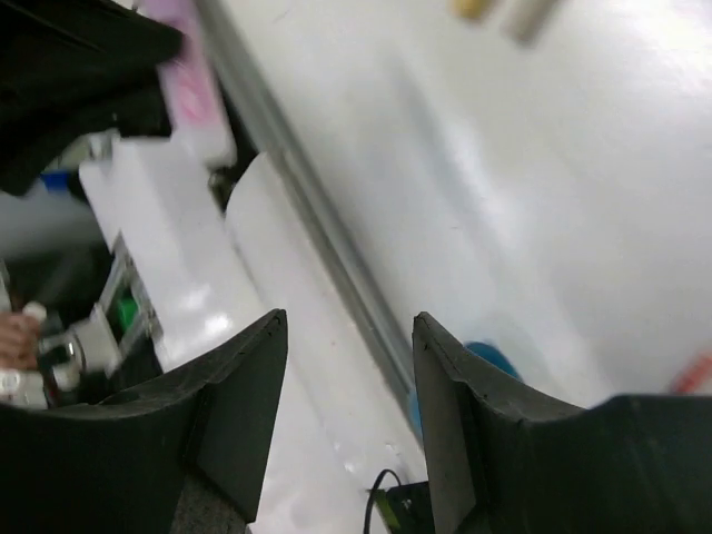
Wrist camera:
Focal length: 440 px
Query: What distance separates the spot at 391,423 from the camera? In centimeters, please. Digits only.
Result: 46.3
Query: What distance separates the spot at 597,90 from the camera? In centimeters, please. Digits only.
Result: 27.5
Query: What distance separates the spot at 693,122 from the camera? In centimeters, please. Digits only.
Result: 24.7
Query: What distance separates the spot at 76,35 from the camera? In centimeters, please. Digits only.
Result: 19.9
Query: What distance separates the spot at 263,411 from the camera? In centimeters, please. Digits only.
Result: 11.6
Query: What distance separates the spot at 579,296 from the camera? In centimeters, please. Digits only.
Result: 31.0
